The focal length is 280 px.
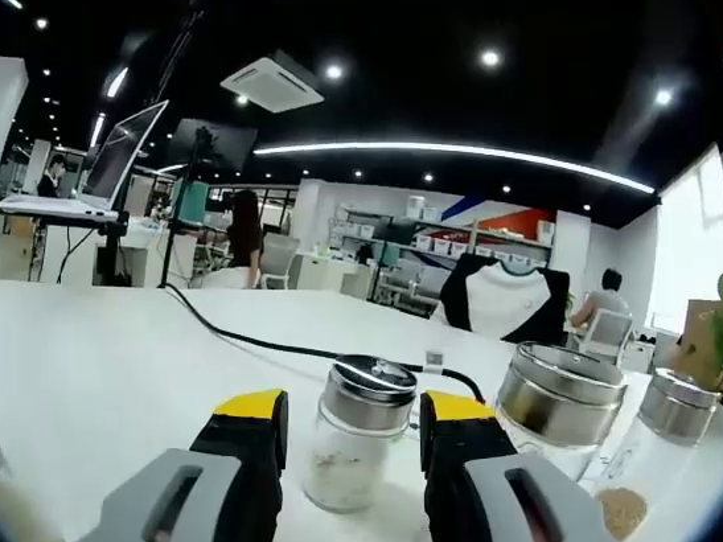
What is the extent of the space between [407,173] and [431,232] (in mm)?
1230

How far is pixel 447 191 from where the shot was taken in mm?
5136

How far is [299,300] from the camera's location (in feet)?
2.268

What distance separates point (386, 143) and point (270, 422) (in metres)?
4.022

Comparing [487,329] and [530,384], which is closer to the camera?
[530,384]

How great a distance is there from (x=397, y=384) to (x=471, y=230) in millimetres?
4986

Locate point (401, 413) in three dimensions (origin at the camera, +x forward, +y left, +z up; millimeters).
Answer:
(116, -19, -65)

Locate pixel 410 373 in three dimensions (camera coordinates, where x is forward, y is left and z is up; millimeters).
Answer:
(136, -25, -53)

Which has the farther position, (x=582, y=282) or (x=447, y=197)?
(x=447, y=197)

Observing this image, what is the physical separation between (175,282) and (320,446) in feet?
6.505

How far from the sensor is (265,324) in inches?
16.96

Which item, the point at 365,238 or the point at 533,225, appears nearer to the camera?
the point at 533,225

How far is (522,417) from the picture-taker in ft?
0.245

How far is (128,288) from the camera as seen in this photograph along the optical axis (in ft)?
1.172

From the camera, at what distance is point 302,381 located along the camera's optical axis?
27.4 cm

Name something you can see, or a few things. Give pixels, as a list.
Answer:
- black cable (274, 347)

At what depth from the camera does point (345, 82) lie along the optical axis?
9.070ft

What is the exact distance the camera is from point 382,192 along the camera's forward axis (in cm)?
538.0
